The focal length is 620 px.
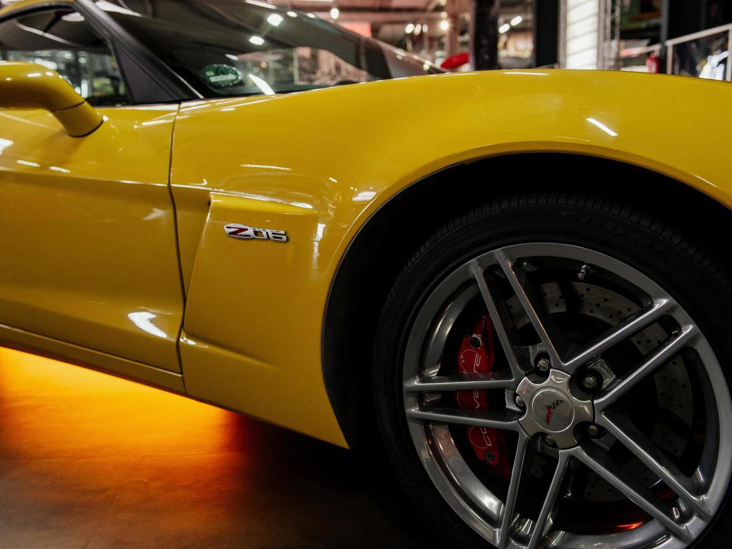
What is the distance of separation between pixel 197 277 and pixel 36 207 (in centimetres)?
51

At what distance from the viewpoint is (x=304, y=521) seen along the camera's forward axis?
124cm

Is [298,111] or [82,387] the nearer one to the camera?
[298,111]

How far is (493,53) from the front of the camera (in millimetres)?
8380

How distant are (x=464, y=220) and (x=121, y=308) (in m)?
0.77

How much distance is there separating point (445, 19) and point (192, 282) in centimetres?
1688

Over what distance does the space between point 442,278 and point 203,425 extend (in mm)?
1027

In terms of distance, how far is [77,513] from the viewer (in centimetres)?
128

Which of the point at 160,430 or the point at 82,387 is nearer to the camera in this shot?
the point at 160,430

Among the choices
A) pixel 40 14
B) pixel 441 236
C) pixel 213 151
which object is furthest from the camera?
pixel 40 14

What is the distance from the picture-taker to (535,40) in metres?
8.24

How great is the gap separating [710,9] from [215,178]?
723 centimetres

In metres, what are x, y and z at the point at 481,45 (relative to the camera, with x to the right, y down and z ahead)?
(1.57, -3.12, 8.47)

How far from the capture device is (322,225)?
1015 millimetres

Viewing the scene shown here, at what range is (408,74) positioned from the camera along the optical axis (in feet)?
6.46

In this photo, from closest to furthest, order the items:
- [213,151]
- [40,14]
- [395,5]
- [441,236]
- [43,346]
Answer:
1. [441,236]
2. [213,151]
3. [43,346]
4. [40,14]
5. [395,5]

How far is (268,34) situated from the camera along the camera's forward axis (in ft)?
5.75

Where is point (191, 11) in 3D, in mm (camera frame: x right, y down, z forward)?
(-483, -728, 1697)

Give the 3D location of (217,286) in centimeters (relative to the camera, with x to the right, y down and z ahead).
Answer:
(-27, 2, 113)

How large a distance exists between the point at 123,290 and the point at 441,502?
765 millimetres

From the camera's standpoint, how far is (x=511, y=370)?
0.97 meters

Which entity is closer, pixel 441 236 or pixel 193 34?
pixel 441 236

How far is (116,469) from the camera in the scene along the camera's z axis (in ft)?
4.83
